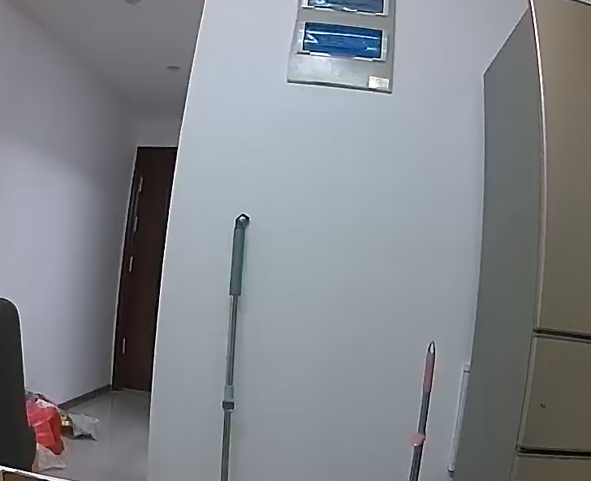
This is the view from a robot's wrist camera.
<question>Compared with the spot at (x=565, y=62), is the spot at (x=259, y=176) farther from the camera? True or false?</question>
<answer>True</answer>
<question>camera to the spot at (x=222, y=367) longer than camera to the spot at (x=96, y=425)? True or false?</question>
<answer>False</answer>
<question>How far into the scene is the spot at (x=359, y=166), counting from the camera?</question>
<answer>1.50 meters</answer>
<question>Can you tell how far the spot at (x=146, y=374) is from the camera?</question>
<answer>4.07 meters</answer>
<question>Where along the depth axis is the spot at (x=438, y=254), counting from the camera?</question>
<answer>1.45 meters</answer>
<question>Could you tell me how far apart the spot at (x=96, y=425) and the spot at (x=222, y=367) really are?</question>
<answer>2.09 meters</answer>
